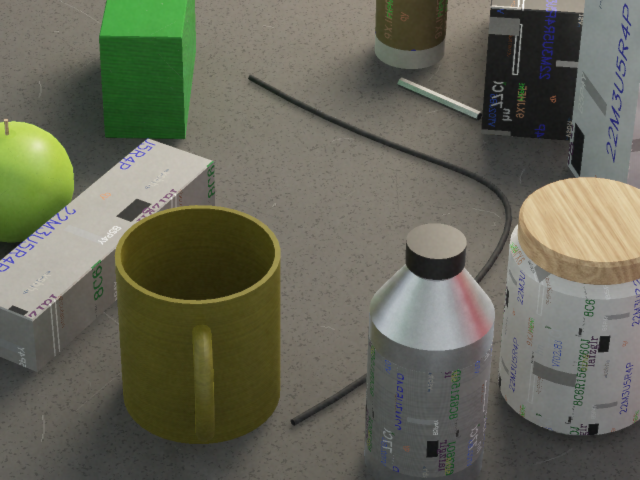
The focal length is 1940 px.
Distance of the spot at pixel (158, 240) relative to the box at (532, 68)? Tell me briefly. Just about 12.8 inches.
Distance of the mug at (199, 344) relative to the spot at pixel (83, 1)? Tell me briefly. Just about 20.6 inches.
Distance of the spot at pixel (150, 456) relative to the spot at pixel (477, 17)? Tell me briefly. Just about 20.6 inches.
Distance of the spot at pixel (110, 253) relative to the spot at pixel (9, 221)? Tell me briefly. Just about 2.9 inches.
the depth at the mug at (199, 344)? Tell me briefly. 39.0 inches, roughly.
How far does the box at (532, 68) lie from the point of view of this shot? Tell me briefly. The camera is 50.1 inches from the box at (532, 68).
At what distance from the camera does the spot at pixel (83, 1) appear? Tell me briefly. Roughly 57.0 inches from the viewpoint.
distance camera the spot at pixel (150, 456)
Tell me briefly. 41.2 inches from the camera.
